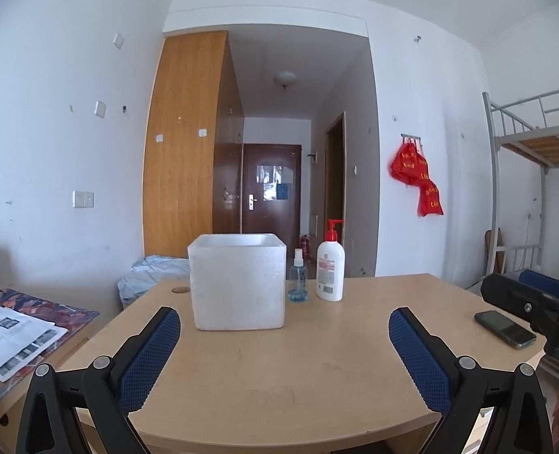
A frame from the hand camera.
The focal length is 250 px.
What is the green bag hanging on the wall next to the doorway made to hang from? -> The bag is red, not green; it hangs from a hook rack.
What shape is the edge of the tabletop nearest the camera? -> The near edge of the tabletop is a rounded curve.
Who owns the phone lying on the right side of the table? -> Can't tell from the photo.
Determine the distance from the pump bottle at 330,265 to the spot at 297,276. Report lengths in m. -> ~0.08 m.
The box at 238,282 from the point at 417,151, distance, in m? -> ~1.96 m.
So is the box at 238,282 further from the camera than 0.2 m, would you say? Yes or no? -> Yes.
